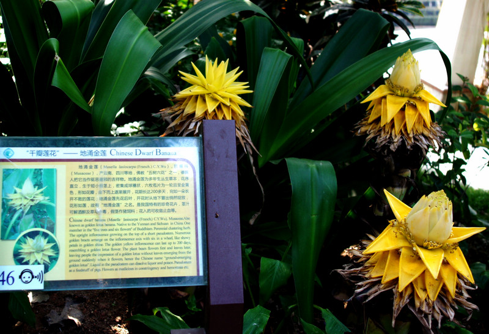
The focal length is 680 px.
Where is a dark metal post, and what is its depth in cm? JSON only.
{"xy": [223, 229], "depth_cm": 97.6}
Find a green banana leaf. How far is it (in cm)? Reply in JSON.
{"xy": [339, 95], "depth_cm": 136.7}
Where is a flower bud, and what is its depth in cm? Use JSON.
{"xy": [431, 220], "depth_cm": 101.3}
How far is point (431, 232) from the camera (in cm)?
101.9
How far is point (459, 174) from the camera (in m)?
1.714
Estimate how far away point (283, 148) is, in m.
1.469
